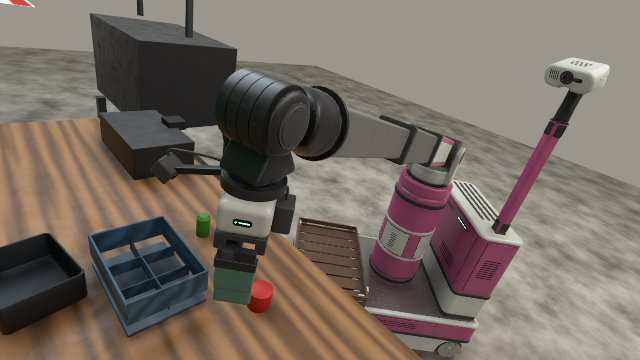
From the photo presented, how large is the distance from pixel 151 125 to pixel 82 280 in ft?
2.051

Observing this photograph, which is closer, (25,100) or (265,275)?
(265,275)

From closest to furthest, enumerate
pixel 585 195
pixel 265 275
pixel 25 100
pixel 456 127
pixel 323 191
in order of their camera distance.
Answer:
pixel 265 275 < pixel 323 191 < pixel 25 100 < pixel 585 195 < pixel 456 127

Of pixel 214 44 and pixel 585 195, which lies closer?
pixel 214 44

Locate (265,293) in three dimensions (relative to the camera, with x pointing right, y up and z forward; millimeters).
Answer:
(-105, -218, 633)

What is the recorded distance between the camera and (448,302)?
141.7 centimetres

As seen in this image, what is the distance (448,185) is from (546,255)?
1.864 m

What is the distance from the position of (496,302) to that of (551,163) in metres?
3.998

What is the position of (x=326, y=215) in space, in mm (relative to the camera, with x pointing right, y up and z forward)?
(48, -263, 2444)

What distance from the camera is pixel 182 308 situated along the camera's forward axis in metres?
0.607

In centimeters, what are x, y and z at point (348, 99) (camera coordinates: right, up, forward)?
(51.8, 146.3, 598.8)

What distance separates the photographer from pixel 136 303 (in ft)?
1.715

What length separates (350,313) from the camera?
68.8cm

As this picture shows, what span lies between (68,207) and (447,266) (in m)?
1.384

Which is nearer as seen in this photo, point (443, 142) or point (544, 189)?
point (443, 142)

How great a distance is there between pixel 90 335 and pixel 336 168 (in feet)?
9.051

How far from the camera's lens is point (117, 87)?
196.1cm

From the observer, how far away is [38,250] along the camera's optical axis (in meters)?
0.634

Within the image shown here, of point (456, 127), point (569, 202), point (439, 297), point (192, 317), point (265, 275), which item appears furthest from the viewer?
point (456, 127)

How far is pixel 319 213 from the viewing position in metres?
2.448

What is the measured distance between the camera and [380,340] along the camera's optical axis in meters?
0.645

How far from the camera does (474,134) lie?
18.403 ft

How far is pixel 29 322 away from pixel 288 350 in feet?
1.379
